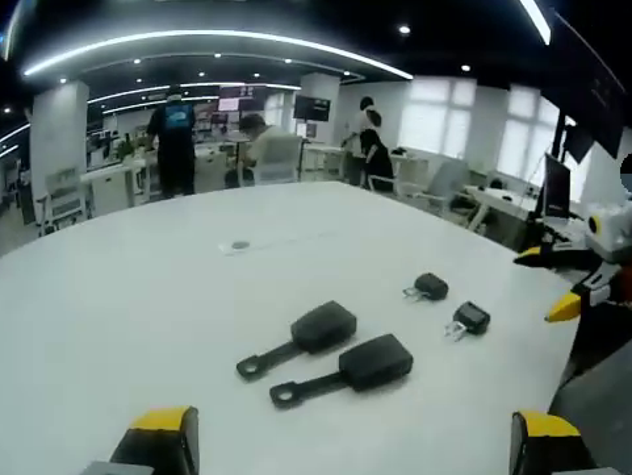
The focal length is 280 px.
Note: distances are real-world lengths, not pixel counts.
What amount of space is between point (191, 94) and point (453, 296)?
19.304ft

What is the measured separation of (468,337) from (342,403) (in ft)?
0.71

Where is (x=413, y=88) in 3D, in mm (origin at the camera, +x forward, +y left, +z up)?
(4971, -1860, 3162)

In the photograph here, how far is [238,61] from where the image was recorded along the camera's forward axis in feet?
16.38

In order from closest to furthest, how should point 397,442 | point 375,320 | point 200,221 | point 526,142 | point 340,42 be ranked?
point 397,442 < point 375,320 < point 200,221 < point 526,142 < point 340,42

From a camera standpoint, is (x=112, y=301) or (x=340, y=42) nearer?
(x=112, y=301)

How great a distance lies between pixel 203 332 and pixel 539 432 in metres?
0.36

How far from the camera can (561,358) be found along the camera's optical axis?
10.76 inches

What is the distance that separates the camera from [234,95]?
3812 millimetres

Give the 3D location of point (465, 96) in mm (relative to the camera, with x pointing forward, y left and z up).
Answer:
(4143, -2585, 2719)

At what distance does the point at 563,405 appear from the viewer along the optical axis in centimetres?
19.9

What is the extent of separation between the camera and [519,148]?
3.54 meters

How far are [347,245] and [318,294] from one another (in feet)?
0.70

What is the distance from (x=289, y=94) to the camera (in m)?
5.97

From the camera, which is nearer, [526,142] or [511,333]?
[511,333]

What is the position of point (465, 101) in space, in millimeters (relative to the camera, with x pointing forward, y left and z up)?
(4169, -2586, 2613)

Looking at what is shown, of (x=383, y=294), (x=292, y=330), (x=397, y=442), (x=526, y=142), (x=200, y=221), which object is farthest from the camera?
(x=526, y=142)

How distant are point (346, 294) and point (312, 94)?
6731mm

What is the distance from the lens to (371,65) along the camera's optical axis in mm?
4998

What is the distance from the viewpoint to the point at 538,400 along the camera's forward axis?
213mm

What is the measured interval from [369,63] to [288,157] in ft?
11.41

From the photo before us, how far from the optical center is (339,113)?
6308 millimetres

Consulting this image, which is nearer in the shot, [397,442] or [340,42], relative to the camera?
[397,442]
